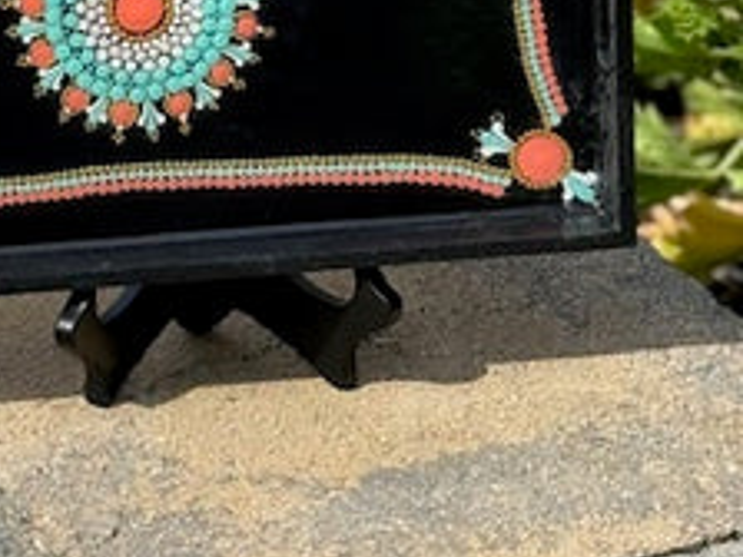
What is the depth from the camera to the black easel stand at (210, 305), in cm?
222.7
